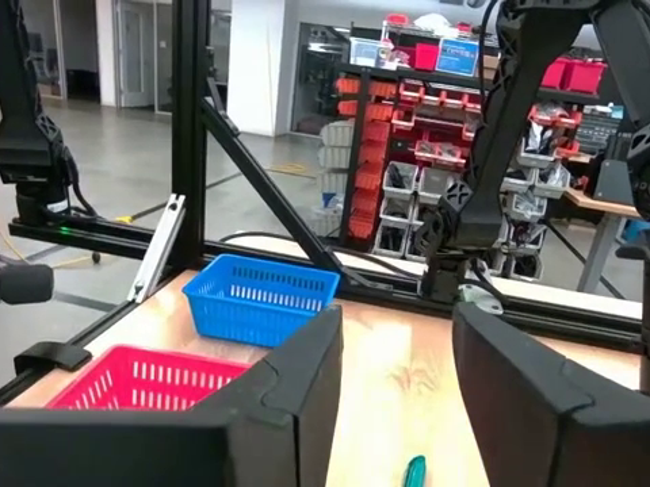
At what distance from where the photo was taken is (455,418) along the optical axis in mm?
400

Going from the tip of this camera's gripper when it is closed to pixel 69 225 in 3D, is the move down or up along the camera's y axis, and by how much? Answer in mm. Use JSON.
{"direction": "up", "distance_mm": 47}

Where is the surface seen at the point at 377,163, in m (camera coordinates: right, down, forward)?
(0.296, -0.452, 2.441)

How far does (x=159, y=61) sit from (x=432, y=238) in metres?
5.609

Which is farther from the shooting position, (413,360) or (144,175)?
(144,175)

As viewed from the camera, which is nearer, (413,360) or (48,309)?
(413,360)

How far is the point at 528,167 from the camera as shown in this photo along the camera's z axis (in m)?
1.951

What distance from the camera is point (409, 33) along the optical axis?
95.35 inches

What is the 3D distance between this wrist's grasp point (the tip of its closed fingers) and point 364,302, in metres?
0.495

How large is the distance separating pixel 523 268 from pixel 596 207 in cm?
45.6

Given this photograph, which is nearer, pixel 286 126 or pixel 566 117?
pixel 566 117

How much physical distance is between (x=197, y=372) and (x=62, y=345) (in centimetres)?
17.0

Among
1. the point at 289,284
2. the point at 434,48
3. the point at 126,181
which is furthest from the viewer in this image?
the point at 126,181

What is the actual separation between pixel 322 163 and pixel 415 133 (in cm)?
70.6

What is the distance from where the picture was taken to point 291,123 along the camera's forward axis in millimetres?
5094

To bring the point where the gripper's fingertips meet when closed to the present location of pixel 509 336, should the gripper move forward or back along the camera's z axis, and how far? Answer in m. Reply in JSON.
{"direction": "back", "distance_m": 0.026}

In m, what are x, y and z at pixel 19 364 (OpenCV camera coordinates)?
(-0.279, 0.111, 0.414)

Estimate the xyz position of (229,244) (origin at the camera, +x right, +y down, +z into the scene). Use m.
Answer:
(-0.145, 0.001, 0.679)

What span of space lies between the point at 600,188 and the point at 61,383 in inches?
86.76

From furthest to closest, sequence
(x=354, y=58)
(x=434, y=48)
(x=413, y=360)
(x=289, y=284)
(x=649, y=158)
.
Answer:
(x=354, y=58) → (x=434, y=48) → (x=289, y=284) → (x=413, y=360) → (x=649, y=158)

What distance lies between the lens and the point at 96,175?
364.1cm

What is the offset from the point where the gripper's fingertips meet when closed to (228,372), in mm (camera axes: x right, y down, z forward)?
(-94, 84, 244)

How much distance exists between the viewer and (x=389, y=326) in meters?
0.547

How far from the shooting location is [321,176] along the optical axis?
2.837 meters

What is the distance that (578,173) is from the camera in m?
2.125

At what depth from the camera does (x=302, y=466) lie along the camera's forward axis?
0.206 ft

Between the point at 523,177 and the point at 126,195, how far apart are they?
2.705 metres
